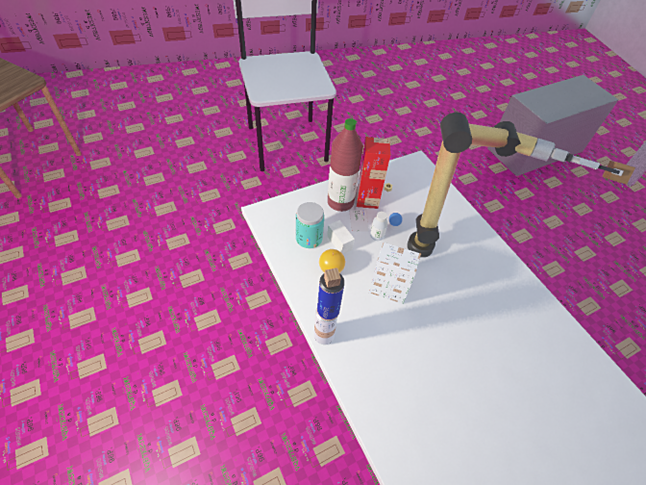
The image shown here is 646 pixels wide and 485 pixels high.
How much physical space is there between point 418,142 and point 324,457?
6.213 feet

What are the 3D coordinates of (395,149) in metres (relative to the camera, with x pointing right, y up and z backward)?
(0.455, 0.575, -2.616)

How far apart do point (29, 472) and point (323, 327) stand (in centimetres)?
127.3

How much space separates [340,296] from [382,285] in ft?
0.84

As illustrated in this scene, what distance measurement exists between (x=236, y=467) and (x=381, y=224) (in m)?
1.02

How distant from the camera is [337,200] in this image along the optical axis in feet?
4.31

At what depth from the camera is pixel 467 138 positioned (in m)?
0.91

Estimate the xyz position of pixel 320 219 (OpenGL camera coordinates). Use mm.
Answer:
(-4, 63, -1173)

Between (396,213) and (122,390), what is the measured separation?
1.26m

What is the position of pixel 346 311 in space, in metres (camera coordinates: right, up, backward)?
(0.066, -0.183, -1.140)

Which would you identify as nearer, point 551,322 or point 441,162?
point 441,162

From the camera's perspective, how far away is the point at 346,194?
129.3cm

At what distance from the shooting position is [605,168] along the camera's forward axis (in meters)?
0.98

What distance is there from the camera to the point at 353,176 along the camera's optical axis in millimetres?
1239

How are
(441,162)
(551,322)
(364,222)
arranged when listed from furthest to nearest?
(364,222) → (551,322) → (441,162)

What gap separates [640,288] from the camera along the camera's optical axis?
2085mm

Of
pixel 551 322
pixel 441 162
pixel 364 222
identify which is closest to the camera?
pixel 441 162

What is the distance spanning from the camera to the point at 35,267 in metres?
1.99

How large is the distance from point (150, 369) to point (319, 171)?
53.23 inches

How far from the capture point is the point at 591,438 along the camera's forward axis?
971mm

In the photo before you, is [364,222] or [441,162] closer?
[441,162]

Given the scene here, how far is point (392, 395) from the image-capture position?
3.315 feet
